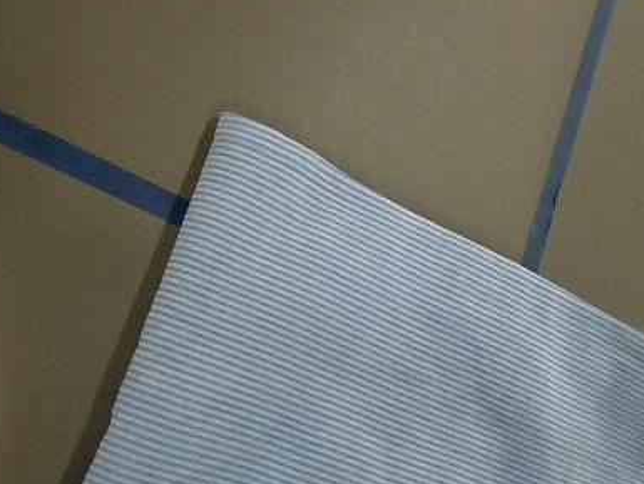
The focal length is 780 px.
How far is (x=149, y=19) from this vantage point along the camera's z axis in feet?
0.904

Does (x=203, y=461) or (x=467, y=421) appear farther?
(x=467, y=421)

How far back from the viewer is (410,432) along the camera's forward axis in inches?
11.98

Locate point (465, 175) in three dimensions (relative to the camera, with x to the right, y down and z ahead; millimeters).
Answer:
(60, -28, 325)

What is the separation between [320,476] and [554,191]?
164 mm

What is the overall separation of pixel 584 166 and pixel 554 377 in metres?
0.097

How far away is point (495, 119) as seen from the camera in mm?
332

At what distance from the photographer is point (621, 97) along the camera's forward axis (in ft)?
1.206

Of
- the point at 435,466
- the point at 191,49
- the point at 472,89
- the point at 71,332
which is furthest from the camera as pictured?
the point at 472,89

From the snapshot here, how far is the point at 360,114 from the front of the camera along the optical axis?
306 millimetres

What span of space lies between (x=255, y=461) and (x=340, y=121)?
0.429 feet

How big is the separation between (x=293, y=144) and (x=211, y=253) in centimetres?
5.2

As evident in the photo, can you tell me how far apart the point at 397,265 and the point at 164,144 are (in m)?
0.100

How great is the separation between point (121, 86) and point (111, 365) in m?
0.094

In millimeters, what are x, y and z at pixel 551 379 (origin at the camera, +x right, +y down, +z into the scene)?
(101, 60, 337)

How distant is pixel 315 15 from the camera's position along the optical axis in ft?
0.988

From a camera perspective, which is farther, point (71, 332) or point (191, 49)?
point (191, 49)

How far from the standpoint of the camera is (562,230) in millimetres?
346

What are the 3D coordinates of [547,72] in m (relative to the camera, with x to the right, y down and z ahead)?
(0.100, -0.075, 0.347)

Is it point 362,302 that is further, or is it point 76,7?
point 362,302

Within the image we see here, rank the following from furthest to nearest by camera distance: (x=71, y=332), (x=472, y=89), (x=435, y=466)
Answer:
(x=472, y=89) → (x=435, y=466) → (x=71, y=332)

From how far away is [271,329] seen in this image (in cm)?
28.1

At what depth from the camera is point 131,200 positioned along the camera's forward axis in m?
0.267
